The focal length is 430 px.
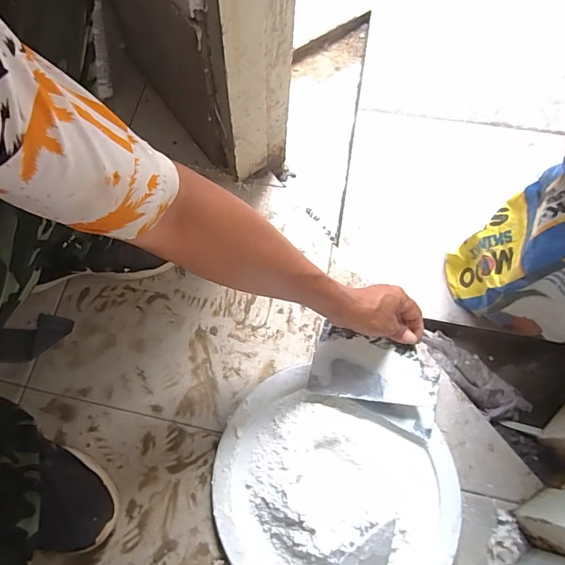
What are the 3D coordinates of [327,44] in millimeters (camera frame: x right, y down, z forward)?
(101, -558, 999)

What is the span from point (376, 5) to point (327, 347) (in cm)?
100.4

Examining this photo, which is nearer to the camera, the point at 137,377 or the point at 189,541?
the point at 189,541

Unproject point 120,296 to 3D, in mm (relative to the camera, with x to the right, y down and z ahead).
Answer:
(-259, 22, 661)

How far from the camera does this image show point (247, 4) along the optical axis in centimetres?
45.2

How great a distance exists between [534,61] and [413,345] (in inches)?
29.75

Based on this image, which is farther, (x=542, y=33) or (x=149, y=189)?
(x=542, y=33)

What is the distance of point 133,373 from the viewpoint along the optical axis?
618 millimetres

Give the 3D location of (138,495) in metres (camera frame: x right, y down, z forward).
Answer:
(-0.192, 0.282, 0.559)

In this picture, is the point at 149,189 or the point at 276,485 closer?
the point at 149,189

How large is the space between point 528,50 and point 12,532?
4.021 ft

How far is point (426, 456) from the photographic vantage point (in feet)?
1.883

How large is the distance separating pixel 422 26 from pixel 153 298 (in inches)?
37.91

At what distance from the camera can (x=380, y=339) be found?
1.926 ft

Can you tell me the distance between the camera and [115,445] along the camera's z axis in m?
0.579

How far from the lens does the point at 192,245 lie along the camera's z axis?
36.8 centimetres

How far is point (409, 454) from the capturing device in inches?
22.48

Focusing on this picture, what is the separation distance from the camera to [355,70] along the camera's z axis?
3.157 feet

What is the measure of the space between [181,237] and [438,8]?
1.105 meters

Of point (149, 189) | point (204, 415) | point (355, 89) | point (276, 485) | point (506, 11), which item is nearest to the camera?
point (149, 189)

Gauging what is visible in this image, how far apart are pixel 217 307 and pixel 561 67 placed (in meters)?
0.890

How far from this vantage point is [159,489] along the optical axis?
56.3cm

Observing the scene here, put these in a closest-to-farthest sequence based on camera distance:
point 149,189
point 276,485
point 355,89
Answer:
point 149,189 → point 276,485 → point 355,89
